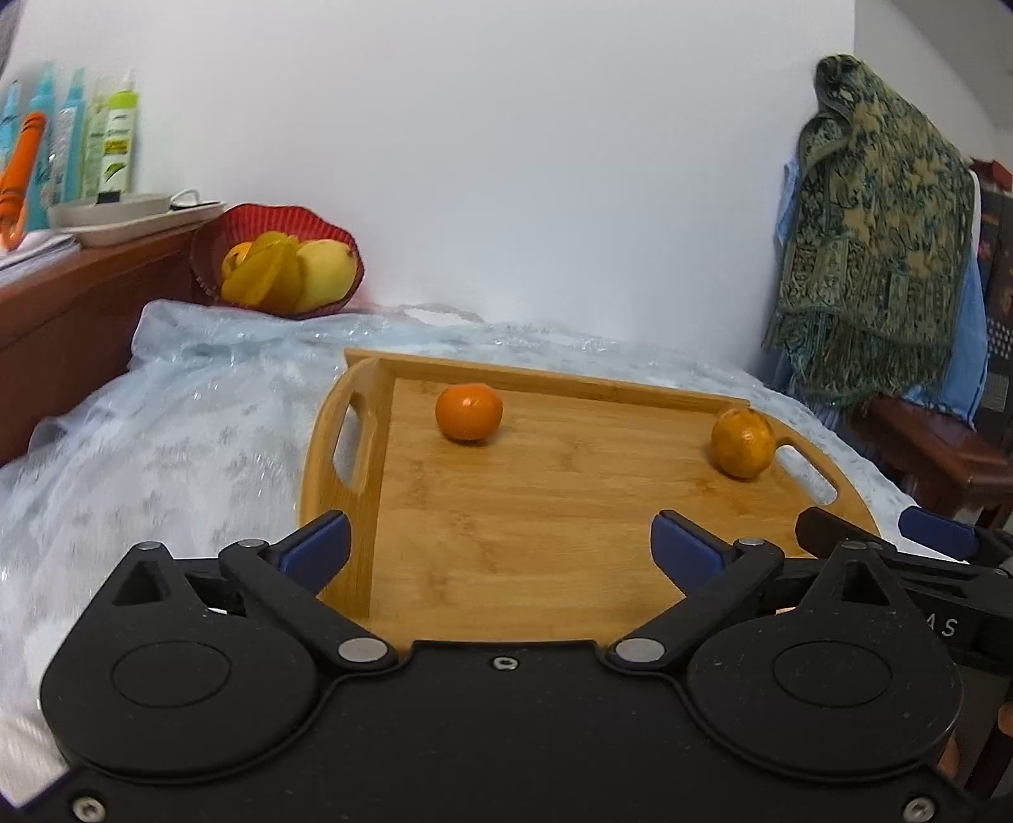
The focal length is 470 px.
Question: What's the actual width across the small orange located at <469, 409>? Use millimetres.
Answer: About 41 millimetres.

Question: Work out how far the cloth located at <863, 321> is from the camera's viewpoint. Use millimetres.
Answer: Looks like 661 millimetres.

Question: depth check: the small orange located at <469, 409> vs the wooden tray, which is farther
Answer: The small orange, it's more distant.

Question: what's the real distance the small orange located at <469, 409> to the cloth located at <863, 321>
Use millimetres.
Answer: Around 780 millimetres.

